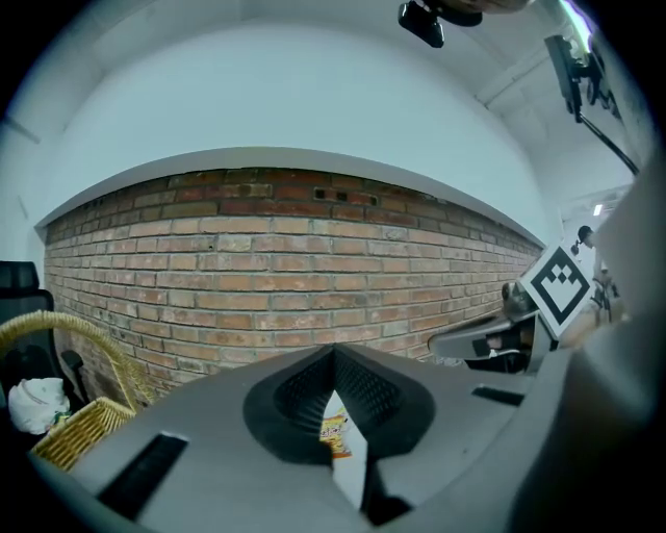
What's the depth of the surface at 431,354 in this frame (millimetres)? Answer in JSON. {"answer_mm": 579}
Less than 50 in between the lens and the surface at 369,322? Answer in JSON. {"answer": true}
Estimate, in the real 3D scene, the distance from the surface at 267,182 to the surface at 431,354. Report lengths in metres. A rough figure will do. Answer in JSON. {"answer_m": 0.94}
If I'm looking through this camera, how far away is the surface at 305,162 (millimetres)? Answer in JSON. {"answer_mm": 404}
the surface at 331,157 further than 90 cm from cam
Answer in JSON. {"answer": false}
